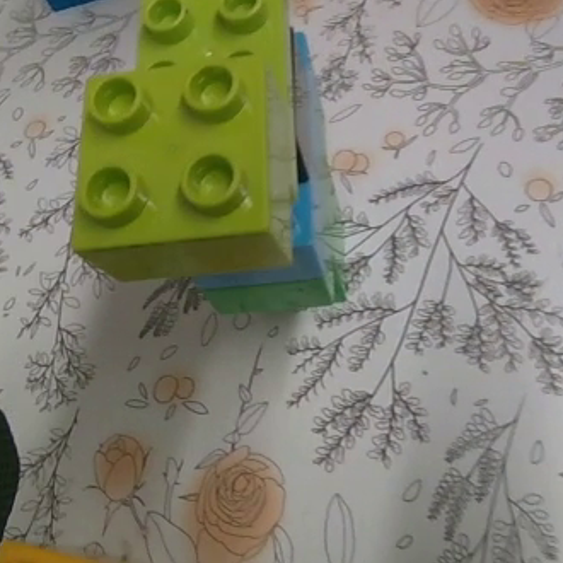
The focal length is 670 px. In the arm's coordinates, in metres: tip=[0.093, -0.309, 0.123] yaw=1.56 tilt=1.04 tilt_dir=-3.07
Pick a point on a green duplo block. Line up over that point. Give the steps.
Green duplo block: at (188, 149)
Where the gripper would land: (392, 527)
Gap right in the image ≈ -0.020 m
Gap up in the image ≈ 0.043 m
Image right, in the arm's axes = (cos(yaw), sin(yaw)) = (cos(1.56), sin(1.56)) = (0.011, 1.000)
Image up, in the arm's axes = (-sin(yaw), cos(yaw)) = (-1.000, 0.011)
Move = gap right × image right + gap up × image up = -0.020 × (0.011, 1.000) + 0.043 × (-1.000, 0.011) = (-0.043, -0.020) m
Target = tip + move = (0.093, -0.309) + (-0.043, -0.020) = (0.050, -0.329) m
Length of the move = √((-0.043)² + (-0.020)²) = 0.047 m
Lined up already (within 0.02 m)? 0.047 ≥ 0.02, so no
